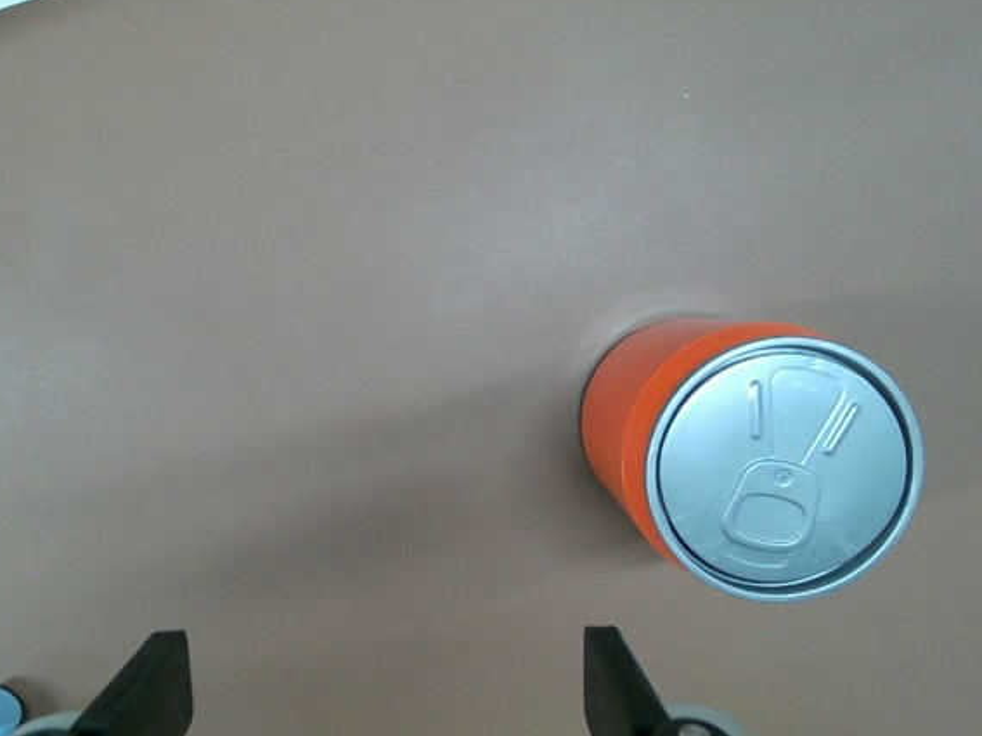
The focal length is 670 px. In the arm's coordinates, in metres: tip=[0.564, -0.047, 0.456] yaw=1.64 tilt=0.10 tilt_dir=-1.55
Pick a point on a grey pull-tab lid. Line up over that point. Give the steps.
Grey pull-tab lid: pixel (787, 456)
Where the gripper would land: (464, 402)
Gap right in the picture ≈ 0.207 m
Gap up in the picture ≈ -0.008 m
Picture right, in the arm's axes = (cos(yaw), sin(yaw)) = (cos(1.64), sin(1.64)) = (-0.069, 0.998)
Picture up, in the arm's axes = (-sin(yaw), cos(yaw)) = (-0.998, -0.069)
Move = gap right × picture right + gap up × picture up = 0.207 × (-0.069, 0.998) + (-0.008) × (-0.998, -0.069) = (-0.006, 0.207) m
Target = tip + move = (0.564, -0.047) + (-0.006, 0.207) = (0.558, 0.160) m
Distance to move = √((-0.006)² + 0.207²) = 0.207 m
Lined up already (within 0.02 m)? 0.207 ≥ 0.02, so no
